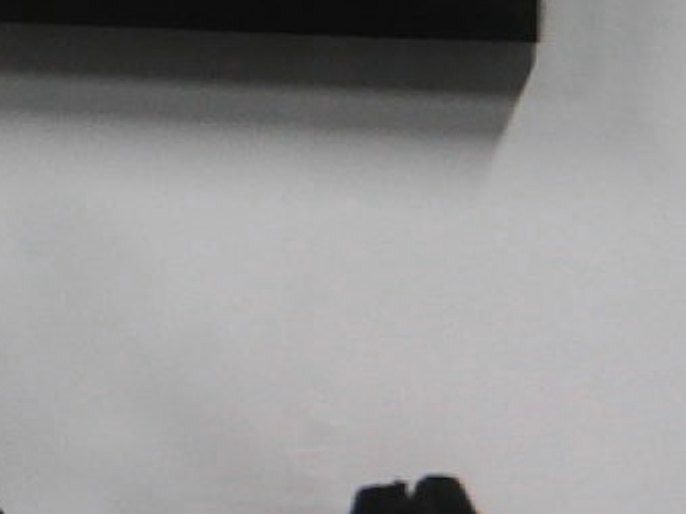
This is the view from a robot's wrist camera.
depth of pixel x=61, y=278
approximately 56.1 cm
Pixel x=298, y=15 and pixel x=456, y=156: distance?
approximately 10.9 cm
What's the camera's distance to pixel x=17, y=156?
approximately 55.1 cm
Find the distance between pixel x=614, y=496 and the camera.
approximately 52.2 cm
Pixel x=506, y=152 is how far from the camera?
approximately 49.8 cm
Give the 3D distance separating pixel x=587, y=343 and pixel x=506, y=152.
approximately 10.8 cm
